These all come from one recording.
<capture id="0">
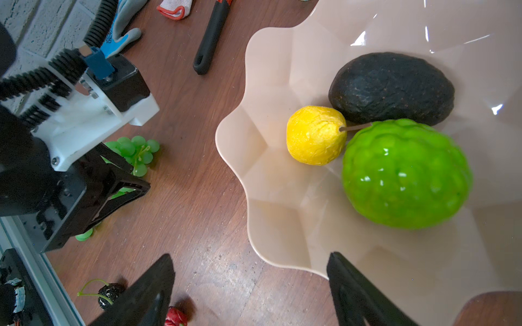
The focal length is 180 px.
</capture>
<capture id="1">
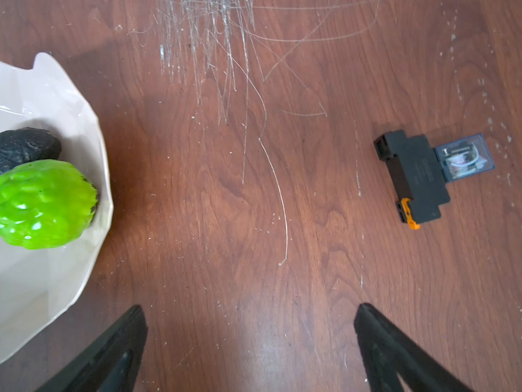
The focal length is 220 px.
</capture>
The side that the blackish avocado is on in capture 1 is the left.
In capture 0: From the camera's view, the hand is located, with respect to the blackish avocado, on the left.
